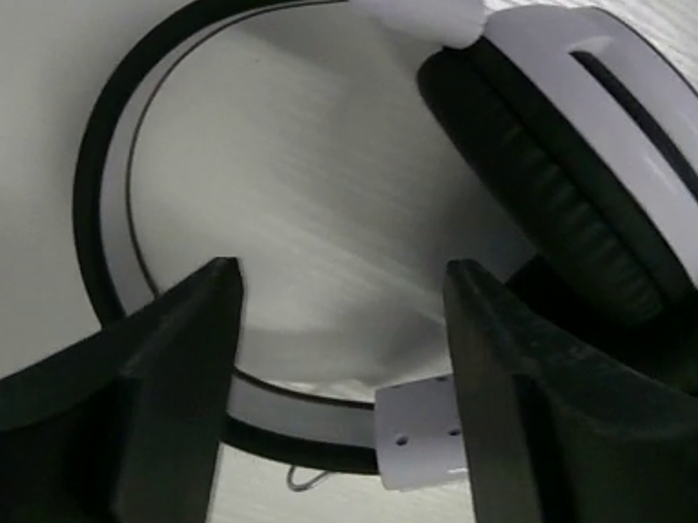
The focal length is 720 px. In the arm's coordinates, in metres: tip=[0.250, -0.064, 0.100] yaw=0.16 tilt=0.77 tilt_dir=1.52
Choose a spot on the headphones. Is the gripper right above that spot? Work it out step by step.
Headphones: pixel (680, 276)
Where the gripper would land: (293, 204)
Gap right in the picture ≈ 0.083 m
Gap up in the picture ≈ -0.006 m
Picture right, in the arm's axes = (cos(yaw), sin(yaw)) = (cos(0.16), sin(0.16)) = (0.987, 0.159)
Picture up, in the arm's axes = (-sin(yaw), cos(yaw)) = (-0.159, 0.987)
Move = gap right × picture right + gap up × picture up = 0.083 × (0.987, 0.159) + (-0.006) × (-0.159, 0.987) = (0.083, 0.007) m
Target = tip + move = (0.250, -0.064) + (0.083, 0.007) = (0.333, -0.057) m
Distance to move = √(0.083² + 0.007²) = 0.083 m
Lined up (within 0.02 m)? 0.083 ≥ 0.02, so no
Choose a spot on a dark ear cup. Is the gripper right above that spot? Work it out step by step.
Dark ear cup: pixel (518, 143)
Where the gripper would land: (293, 204)
Gap right in the picture ≈ 0.044 m
Gap up in the picture ≈ 0.025 m
Picture right, in the arm's axes = (cos(yaw), sin(yaw)) = (cos(0.16), sin(0.16)) = (0.987, 0.159)
Picture up, in the arm's axes = (-sin(yaw), cos(yaw)) = (-0.159, 0.987)
Move = gap right × picture right + gap up × picture up = 0.044 × (0.987, 0.159) + 0.025 × (-0.159, 0.987) = (0.039, 0.032) m
Target = tip + move = (0.250, -0.064) + (0.039, 0.032) = (0.289, -0.032) m
Distance to move = √(0.039² + 0.032²) = 0.050 m
Lined up (within 0.02 m)? 0.050 ≥ 0.02, so no
